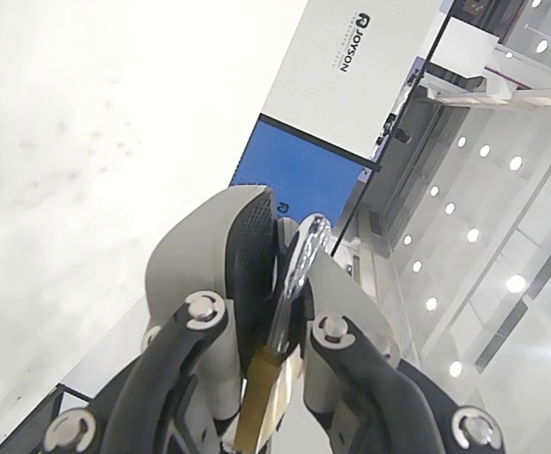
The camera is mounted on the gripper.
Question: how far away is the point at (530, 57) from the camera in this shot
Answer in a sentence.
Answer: The point at (530, 57) appears at a camera distance of 10.19 m.

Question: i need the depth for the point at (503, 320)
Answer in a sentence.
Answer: In this image, the depth of the point at (503, 320) is roughly 8.91 m.

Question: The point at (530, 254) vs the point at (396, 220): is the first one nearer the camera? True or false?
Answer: True

